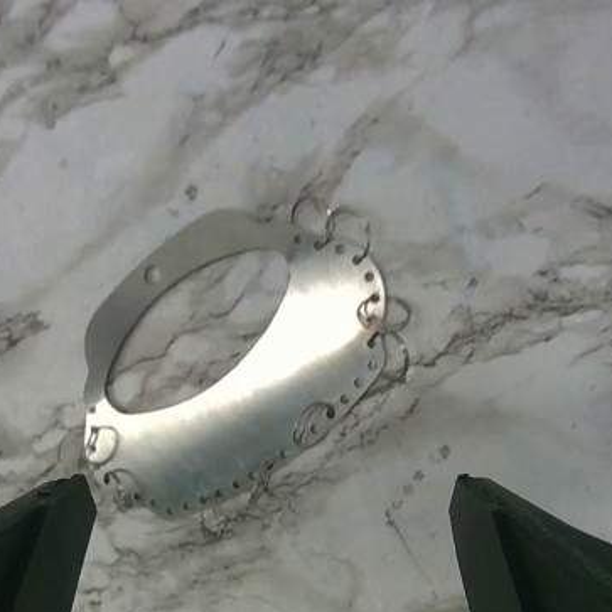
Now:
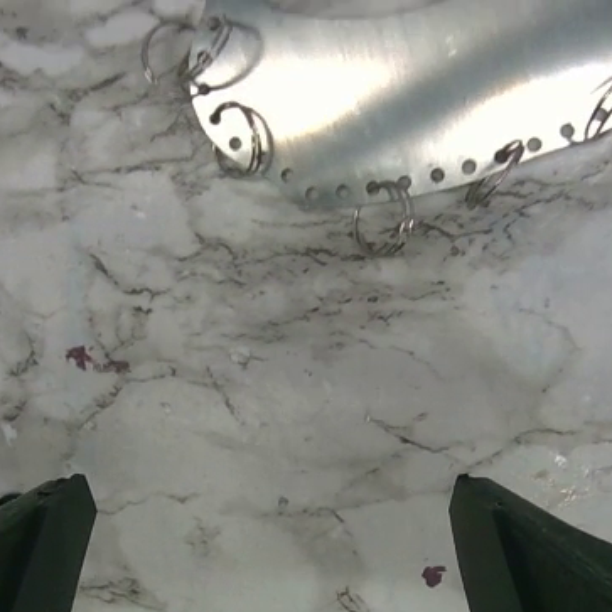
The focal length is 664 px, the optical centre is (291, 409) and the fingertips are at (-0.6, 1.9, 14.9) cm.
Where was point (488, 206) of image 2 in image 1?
[274, 495]
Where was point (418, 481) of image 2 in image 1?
out of view
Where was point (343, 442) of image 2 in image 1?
out of view
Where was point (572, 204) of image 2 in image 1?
[321, 482]
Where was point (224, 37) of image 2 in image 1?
[99, 435]
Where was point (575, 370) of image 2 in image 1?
[364, 586]
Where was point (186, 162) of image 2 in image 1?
[99, 506]
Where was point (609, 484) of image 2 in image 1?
out of view
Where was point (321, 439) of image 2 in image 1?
out of view
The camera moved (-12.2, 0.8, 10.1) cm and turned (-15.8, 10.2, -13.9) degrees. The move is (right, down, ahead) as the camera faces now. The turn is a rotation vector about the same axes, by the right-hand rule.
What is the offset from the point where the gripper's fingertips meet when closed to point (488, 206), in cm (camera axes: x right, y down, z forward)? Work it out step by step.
Same point in image 1: (274, 495)
Lens distortion: small
Corrected for the turn = (274, 495) rotated by (15.8, -10.2, 13.9) degrees = (156, 290)
Parallax in x = 156 − 488 = -332 px
Pixels from centre = 156 − 291 = -135 px
Depth = (focal length × move right − pixels from centre × move ahead) ÷ parallax = (664 × (-12.2) − (-135) × 10.1) ÷ (-332) = (-8100.8 − (-1363.5)) ÷ (-332) = -6737.3 ÷ (-332) = 20.3 cm
Right of the camera = (x − centre x) × depth ÷ focal length = (488 − 291) × 20.3 ÷ 664 = 6.0 cm
Down from the camera = (y − centre y) × depth ÷ focal length = (206 − 409) × 20.3 ÷ 664 = -6.2 cm
Offset = (right, down, depth) − fingertips = (6.0, -6.2, 20.3) − (-0.6, 1.9, 14.9) = (6.6, -8.1, 5.4) cm
Between the fingers? no
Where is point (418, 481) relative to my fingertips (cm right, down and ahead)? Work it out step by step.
Same point in image 1: out of view, so can't triangulate
Estimated depth ≈ 23.1 cm
Right of the camera = (x − centre x) × depth ÷ focal length = (418 − 291) × 23.1 ÷ 664 = 4.4 cm
Down from the camera = (y − centre y) × depth ÷ focal length = (481 − 409) × 23.1 ÷ 664 = 2.5 cm
Offset = (right, down, depth) − fingertips = (4.4, 2.5, 23.1) − (-0.6, 1.9, 14.9) = (5.0, 0.6, 8.2) cm
Between the fingers? no
